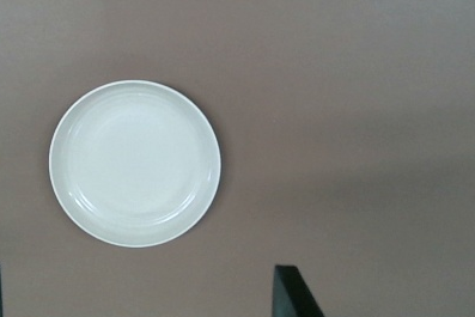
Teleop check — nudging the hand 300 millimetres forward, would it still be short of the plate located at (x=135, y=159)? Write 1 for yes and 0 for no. 1
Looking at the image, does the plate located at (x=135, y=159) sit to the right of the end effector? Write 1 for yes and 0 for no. 0
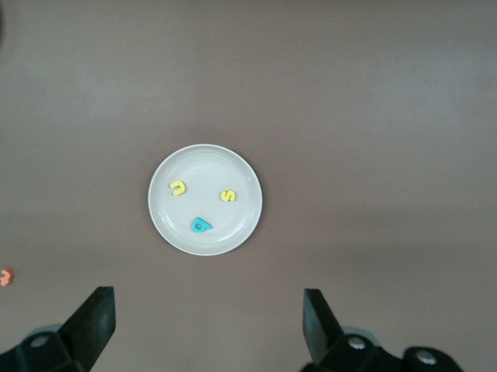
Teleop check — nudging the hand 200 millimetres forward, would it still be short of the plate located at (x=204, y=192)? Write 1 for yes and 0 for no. 1
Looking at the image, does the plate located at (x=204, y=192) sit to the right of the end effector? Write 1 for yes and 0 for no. 0
